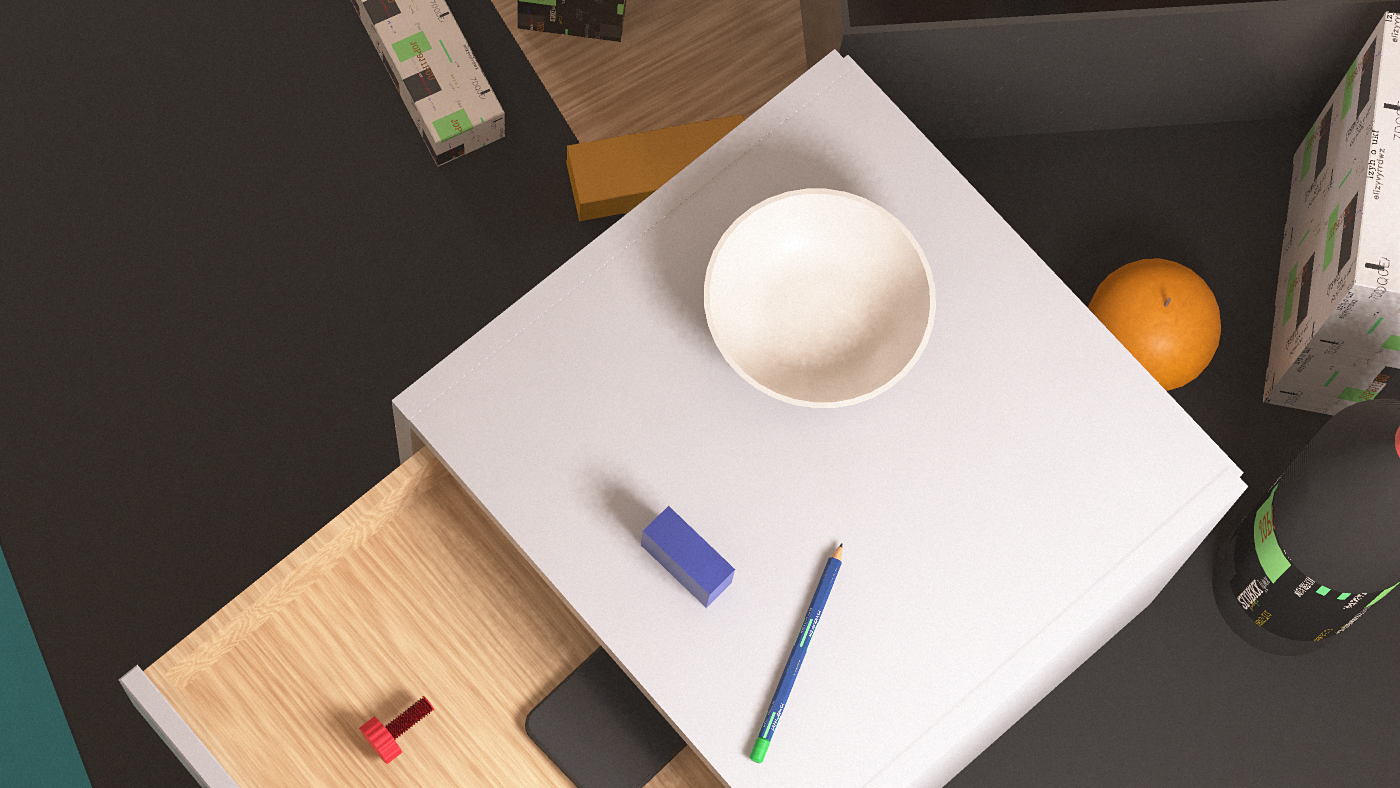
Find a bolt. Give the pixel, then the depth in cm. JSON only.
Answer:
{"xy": [393, 729], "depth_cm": 155.6}

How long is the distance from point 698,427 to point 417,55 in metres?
0.406

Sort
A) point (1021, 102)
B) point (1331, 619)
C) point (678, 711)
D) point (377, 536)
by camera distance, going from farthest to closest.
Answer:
point (1021, 102) → point (1331, 619) → point (377, 536) → point (678, 711)

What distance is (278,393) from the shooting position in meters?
1.809

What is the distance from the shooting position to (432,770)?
5.136ft

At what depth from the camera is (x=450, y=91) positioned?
6.014ft

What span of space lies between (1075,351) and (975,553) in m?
0.123

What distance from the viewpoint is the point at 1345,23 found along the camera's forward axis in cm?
176.7

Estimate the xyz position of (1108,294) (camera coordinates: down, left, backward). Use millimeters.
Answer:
(-59, -244, -1793)

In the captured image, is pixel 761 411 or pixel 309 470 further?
pixel 309 470

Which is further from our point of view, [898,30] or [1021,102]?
[1021,102]

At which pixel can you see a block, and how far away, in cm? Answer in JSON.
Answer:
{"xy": [636, 164], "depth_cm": 183.4}

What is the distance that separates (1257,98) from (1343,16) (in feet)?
0.392

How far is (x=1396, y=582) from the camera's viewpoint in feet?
5.394

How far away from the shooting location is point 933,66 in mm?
1771

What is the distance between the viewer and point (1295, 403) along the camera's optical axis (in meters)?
1.833

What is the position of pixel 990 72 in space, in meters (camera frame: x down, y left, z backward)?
(-0.192, -0.173, -1.788)

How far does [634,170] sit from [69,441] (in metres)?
0.377

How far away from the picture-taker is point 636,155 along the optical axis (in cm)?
183.5
